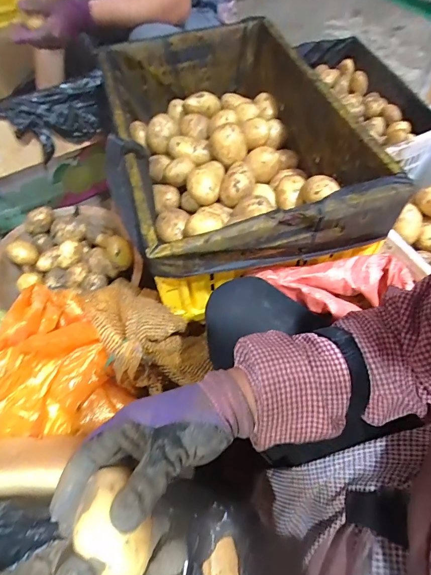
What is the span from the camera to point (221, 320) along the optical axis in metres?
0.427

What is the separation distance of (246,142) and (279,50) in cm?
17.7

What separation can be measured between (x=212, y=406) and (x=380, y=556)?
217mm

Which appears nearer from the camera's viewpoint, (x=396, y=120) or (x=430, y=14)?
(x=396, y=120)

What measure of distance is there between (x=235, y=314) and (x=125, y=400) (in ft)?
0.766

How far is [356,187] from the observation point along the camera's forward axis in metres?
0.499

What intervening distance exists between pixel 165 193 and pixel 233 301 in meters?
0.383

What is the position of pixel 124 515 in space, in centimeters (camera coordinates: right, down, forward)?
(-5.8, 14.6, 22.1)

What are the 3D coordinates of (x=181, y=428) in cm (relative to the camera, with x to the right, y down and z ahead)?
(-2.6, 10.5, 25.7)

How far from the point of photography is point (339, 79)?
111.5cm

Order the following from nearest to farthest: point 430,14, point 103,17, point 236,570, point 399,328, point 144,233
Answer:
point 399,328 → point 236,570 → point 144,233 → point 103,17 → point 430,14

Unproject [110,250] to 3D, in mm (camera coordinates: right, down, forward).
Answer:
(-256, -91, 840)

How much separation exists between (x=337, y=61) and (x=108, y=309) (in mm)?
1136

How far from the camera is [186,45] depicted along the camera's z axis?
0.805 metres

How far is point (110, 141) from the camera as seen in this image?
0.526m

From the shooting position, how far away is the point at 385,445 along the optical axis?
37.1 centimetres

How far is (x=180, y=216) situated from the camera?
2.243 feet

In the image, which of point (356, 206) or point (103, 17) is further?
point (103, 17)

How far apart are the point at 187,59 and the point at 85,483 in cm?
93.1

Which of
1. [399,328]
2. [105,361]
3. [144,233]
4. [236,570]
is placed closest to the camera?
[399,328]

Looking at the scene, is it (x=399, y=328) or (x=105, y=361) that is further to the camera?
(x=105, y=361)

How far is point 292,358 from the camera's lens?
0.292 meters

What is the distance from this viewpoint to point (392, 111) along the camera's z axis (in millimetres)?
989
